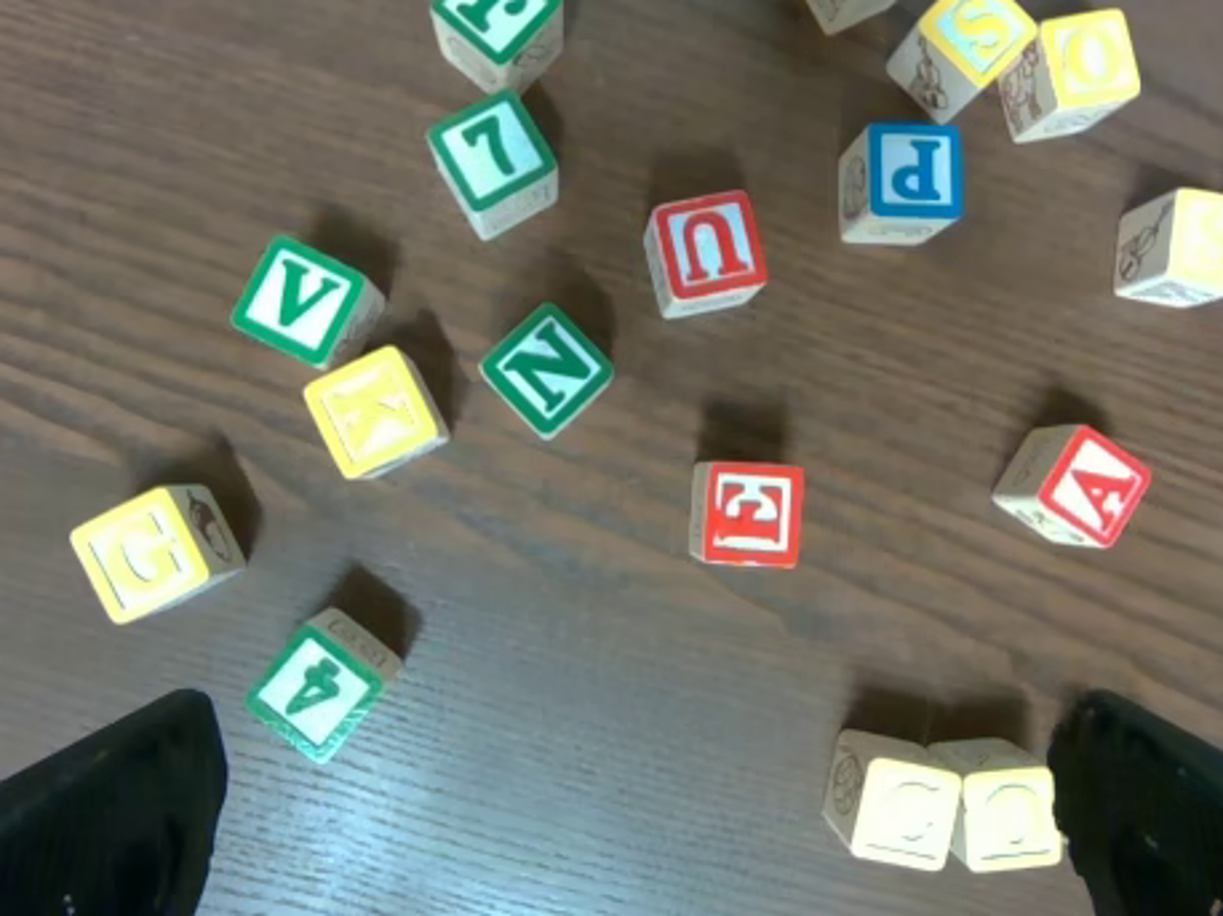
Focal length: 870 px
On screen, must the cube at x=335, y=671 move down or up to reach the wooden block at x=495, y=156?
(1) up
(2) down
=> (1)
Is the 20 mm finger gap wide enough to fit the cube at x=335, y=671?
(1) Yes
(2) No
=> (2)
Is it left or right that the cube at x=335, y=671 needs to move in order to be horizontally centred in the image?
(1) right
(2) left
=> (1)
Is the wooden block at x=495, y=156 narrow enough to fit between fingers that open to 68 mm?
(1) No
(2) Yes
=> (2)
